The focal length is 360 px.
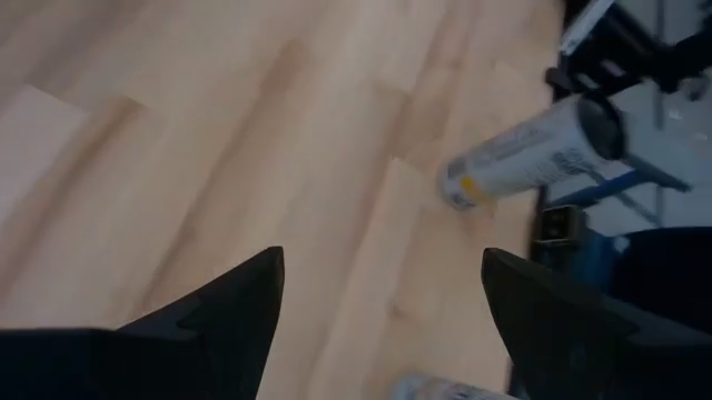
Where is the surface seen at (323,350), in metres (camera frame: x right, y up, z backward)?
(-0.028, -0.119, -0.290)

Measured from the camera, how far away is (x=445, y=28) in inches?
17.72

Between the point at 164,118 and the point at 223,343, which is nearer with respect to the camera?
the point at 223,343

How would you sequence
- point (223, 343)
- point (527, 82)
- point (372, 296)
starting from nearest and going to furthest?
point (223, 343)
point (372, 296)
point (527, 82)

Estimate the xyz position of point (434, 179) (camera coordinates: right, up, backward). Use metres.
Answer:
(0.081, 0.026, -0.383)

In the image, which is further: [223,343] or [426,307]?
[426,307]

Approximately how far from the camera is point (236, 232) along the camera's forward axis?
284 millimetres

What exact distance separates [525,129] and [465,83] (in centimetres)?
17.6

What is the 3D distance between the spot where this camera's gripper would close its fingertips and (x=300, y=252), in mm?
203

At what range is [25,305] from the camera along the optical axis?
21.9cm

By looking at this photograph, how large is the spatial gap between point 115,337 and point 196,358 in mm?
20

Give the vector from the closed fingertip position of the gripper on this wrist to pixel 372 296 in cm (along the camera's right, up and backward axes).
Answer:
(0.2, -6.3, -21.1)

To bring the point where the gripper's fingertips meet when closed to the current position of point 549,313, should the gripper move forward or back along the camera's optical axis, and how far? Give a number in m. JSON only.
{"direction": "back", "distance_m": 0.031}

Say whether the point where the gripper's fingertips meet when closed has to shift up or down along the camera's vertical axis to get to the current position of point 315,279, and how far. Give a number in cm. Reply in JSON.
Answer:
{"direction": "down", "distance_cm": 4.4}

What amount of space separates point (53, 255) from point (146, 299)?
2.47 inches

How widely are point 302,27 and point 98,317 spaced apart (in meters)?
0.302

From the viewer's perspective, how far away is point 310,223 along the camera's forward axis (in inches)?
12.29

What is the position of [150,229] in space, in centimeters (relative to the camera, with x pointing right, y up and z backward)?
(-15.0, -1.9, -25.8)

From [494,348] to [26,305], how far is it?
1.254ft

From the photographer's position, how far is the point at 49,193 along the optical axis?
9.36 inches

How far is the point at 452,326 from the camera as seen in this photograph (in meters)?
0.349

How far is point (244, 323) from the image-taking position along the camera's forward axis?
0.073m

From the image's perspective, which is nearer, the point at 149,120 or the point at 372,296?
the point at 149,120

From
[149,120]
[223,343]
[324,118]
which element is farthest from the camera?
[324,118]

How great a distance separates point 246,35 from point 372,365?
12.40 inches

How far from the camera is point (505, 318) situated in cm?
9.5

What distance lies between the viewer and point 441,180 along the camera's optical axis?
0.381 meters
